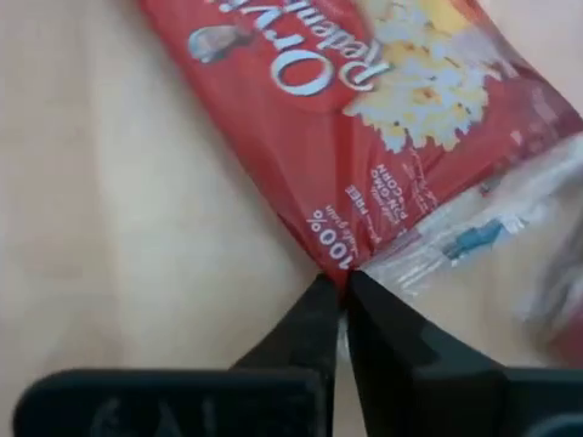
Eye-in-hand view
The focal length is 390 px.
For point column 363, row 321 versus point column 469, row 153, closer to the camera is point column 363, row 321.
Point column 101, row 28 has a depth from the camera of 12cm.
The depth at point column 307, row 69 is 11cm.
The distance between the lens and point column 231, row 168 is 11cm.
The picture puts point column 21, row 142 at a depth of 11cm.
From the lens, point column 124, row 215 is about 10cm away.
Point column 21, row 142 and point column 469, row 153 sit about 12cm from each other.
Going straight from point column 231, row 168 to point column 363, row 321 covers 6cm.
